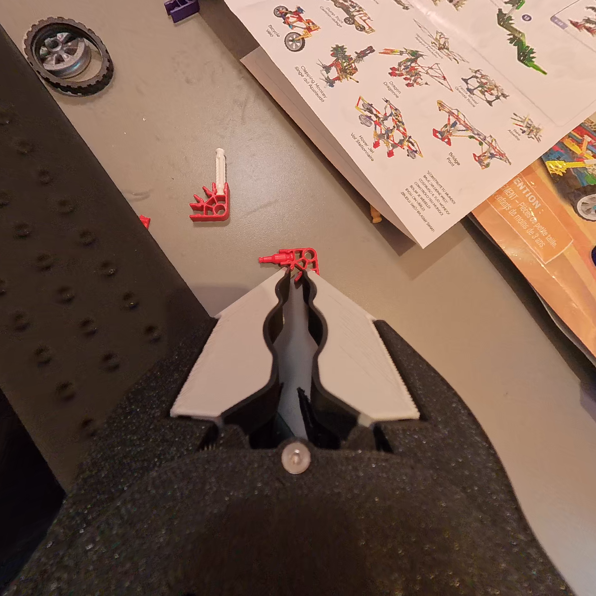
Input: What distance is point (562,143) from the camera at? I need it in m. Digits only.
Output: 0.185
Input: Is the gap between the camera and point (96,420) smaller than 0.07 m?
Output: no
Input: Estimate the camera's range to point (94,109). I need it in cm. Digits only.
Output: 16.7
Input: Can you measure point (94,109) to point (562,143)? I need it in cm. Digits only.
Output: 33.2
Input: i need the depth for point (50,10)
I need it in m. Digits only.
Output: 0.175
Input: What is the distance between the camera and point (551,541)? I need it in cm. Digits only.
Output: 14.8
